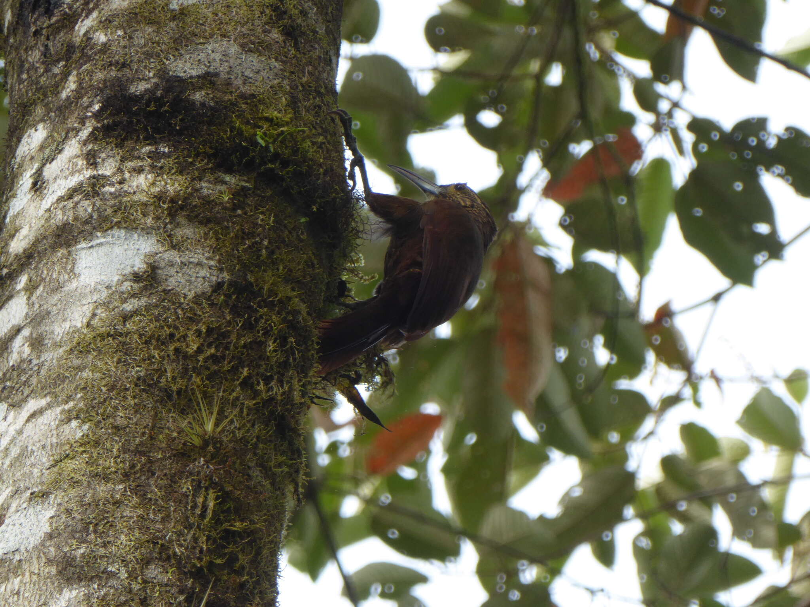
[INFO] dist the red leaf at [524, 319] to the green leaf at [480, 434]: 105 mm.
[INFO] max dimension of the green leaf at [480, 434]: 173 mm.
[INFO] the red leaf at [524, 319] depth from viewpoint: 891 mm.
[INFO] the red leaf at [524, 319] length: 152 mm.
